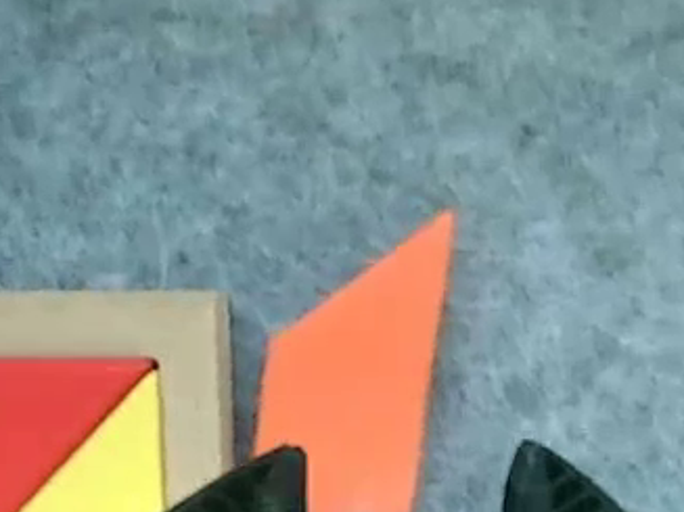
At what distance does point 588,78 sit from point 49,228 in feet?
0.293

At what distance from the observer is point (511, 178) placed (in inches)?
5.74

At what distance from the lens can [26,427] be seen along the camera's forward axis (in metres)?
0.149

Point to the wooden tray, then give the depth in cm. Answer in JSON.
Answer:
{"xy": [197, 324], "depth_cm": 14.6}

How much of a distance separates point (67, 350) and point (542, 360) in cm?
7.4

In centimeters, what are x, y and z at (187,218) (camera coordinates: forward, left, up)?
(15.3, 2.5, 0.6)

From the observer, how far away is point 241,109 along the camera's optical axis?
15.1 cm

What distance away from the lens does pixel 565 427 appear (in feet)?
0.479

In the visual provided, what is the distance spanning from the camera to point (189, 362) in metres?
0.146

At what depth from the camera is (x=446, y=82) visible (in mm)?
147

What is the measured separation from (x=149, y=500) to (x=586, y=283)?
7.6 cm

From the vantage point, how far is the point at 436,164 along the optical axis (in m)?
0.147

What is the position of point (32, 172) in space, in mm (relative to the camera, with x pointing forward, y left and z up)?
(157, 51, 14)

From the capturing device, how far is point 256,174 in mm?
151
